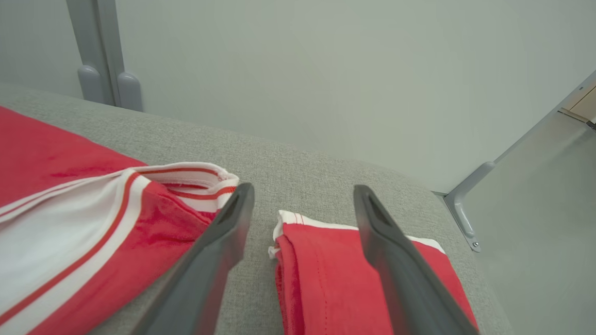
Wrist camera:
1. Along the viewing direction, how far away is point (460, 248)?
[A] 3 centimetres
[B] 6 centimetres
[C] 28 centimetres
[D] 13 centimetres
C
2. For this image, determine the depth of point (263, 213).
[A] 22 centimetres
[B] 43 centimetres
A
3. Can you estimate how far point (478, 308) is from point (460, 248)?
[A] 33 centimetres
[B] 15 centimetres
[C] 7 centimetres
C
